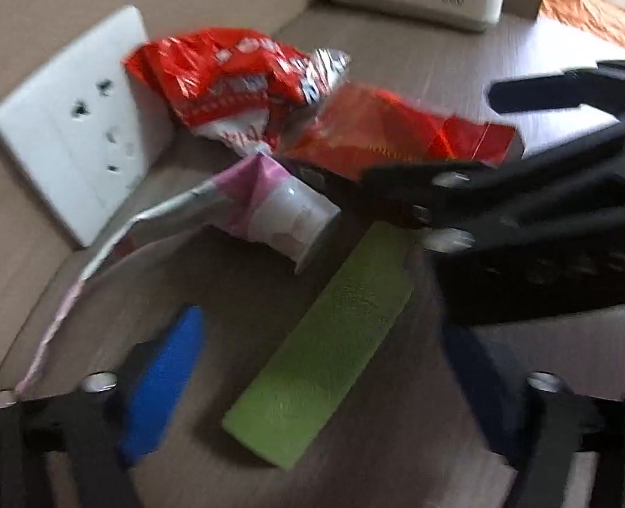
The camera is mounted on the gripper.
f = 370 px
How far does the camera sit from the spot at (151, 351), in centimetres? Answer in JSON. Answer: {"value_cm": 8.7}
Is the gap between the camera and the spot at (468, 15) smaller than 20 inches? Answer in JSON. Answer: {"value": true}
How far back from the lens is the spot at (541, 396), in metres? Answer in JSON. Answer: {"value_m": 0.063}
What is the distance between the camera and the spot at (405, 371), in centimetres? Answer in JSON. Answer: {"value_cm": 12.9}
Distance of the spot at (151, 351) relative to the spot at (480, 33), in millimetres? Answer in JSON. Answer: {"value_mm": 350}
